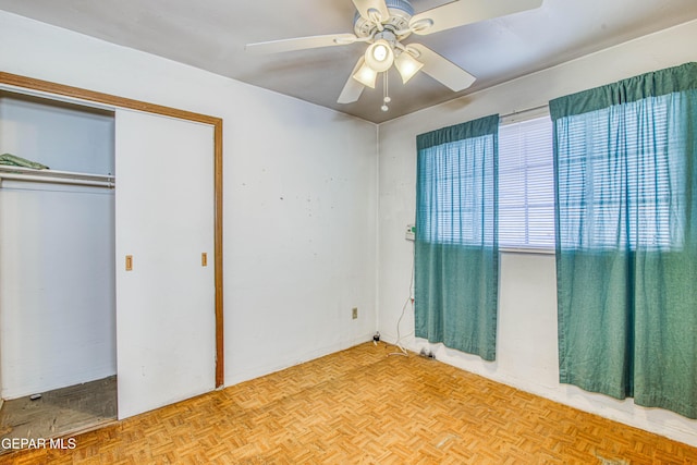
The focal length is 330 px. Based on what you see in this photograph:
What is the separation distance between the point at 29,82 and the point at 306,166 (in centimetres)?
197

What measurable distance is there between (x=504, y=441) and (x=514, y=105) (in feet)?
8.07

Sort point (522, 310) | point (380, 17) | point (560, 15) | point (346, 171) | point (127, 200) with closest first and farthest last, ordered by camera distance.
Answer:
point (380, 17) < point (560, 15) < point (127, 200) < point (522, 310) < point (346, 171)

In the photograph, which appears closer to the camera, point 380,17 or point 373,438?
point 380,17

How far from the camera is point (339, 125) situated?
11.5ft

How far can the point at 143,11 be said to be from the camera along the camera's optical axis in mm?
1861

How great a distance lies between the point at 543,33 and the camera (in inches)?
80.2

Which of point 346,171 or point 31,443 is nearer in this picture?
point 31,443

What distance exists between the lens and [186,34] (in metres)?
2.09

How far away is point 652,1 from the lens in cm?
176

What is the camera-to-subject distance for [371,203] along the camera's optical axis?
3812 millimetres

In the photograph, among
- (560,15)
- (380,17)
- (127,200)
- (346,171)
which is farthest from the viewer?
(346,171)

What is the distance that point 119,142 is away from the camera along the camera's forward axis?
223cm

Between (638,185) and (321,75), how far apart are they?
233cm

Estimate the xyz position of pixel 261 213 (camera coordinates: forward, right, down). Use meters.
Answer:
(2.93, -0.77, -0.17)

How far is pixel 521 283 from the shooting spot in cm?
266

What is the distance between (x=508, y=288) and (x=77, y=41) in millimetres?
3545

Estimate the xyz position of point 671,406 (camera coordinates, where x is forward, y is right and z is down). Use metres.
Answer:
(1.98, 1.96, 1.06)

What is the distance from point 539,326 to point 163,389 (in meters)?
2.90

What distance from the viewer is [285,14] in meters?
1.87

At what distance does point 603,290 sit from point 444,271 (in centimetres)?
119

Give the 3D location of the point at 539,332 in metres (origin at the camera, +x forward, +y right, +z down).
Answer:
(2.57, 1.50, 0.79)

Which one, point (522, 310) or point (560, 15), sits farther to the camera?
point (522, 310)
